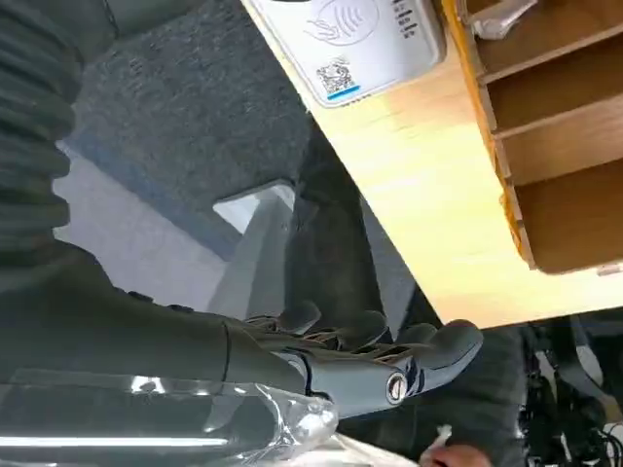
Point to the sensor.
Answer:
(350,40)

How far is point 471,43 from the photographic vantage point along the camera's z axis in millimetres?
176

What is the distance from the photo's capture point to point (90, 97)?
128.1cm

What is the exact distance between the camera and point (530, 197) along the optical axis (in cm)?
24.5

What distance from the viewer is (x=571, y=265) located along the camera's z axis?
0.21 meters

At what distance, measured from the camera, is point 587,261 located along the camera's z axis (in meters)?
0.21
